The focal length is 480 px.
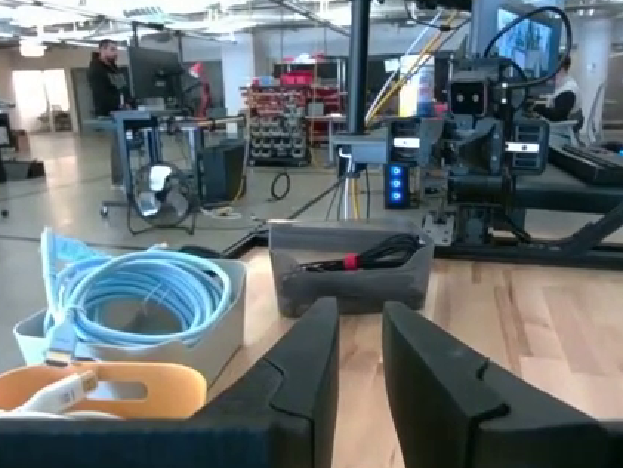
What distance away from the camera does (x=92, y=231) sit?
3.08 meters

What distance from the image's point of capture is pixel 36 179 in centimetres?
426.9

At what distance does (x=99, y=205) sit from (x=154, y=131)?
27.09 inches

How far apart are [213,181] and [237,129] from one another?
33.52 inches

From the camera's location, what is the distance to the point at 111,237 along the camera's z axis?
9.703ft

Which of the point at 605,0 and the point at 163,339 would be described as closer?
the point at 163,339

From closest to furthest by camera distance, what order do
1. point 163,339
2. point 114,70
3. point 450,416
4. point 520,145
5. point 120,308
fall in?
point 450,416
point 163,339
point 120,308
point 520,145
point 114,70

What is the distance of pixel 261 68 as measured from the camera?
14.492 feet

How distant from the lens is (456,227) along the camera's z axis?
2.304ft

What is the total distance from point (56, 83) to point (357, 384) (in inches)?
198.58

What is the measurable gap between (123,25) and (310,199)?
2.48 m

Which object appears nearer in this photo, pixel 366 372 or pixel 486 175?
pixel 366 372

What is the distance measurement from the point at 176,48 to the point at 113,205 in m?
1.70

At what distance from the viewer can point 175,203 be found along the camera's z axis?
354.0cm

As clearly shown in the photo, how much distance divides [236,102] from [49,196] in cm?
178.0

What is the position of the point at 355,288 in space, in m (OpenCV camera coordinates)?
(0.047, 0.057, 0.510)

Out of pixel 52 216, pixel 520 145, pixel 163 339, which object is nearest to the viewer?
pixel 163 339

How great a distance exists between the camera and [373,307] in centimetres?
47.5

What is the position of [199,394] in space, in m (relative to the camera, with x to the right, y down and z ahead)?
(-0.071, 0.102, 0.303)

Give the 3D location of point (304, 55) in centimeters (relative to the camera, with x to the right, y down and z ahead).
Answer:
(-6.6, -162.4, 437.1)

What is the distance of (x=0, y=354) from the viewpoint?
182.8 centimetres

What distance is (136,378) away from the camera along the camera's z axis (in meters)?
0.32

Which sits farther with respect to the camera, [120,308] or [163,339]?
[120,308]
